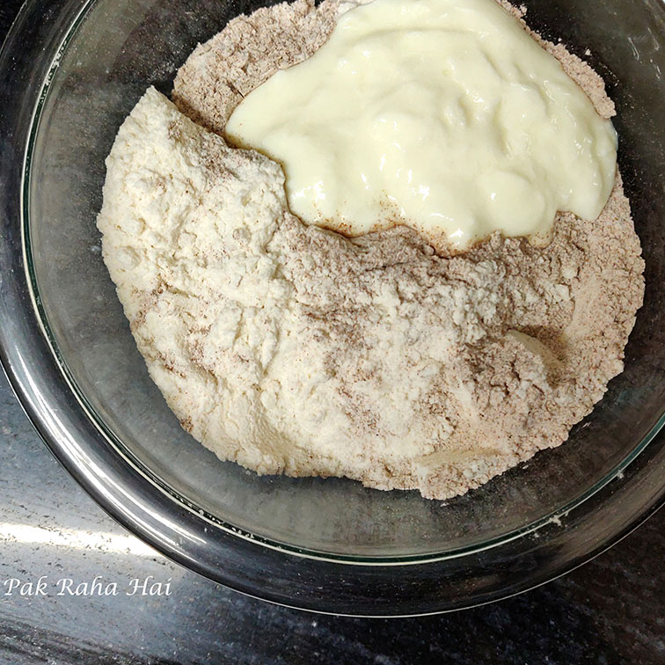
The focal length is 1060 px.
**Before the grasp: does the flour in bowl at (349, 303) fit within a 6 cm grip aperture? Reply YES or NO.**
NO

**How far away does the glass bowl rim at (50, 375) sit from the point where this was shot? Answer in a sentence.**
The glass bowl rim at (50, 375) lies at roughly 30 cm from the camera.

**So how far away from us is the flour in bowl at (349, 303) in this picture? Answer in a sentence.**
The camera sees the flour in bowl at (349, 303) at a depth of 29 cm.

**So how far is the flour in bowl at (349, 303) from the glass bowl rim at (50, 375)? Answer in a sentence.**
The segment joining the flour in bowl at (349, 303) and the glass bowl rim at (50, 375) has a length of 9 cm.

